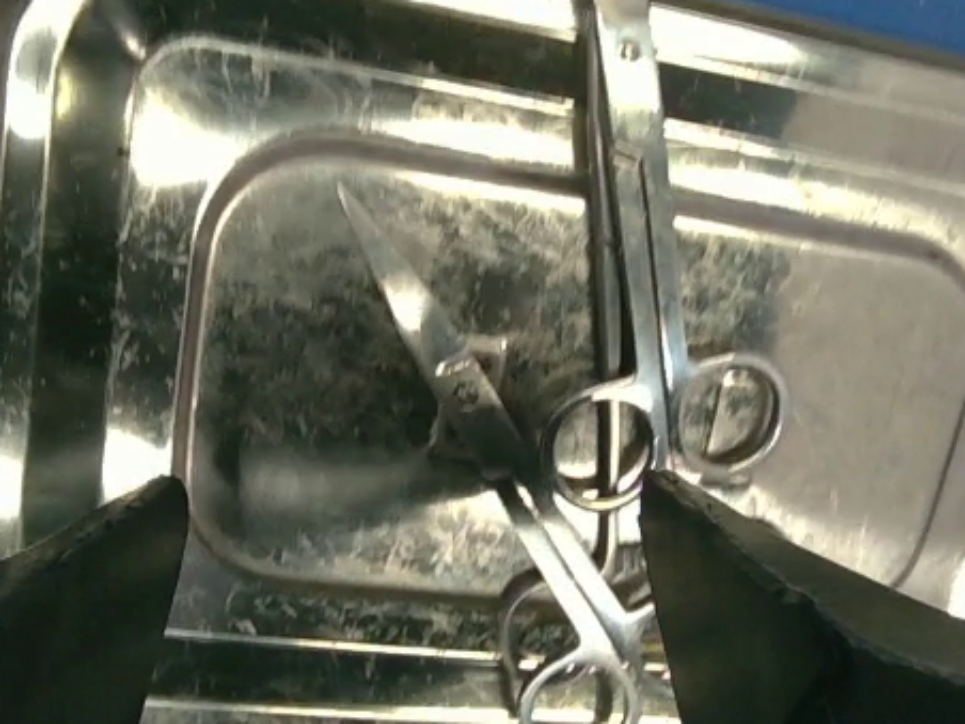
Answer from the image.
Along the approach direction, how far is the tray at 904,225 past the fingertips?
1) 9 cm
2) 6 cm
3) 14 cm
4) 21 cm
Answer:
2
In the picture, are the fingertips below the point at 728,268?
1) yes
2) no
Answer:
1
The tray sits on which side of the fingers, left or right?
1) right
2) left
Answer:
1
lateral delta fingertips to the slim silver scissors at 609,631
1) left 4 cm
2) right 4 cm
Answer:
2
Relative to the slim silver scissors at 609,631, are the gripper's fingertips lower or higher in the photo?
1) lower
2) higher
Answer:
2
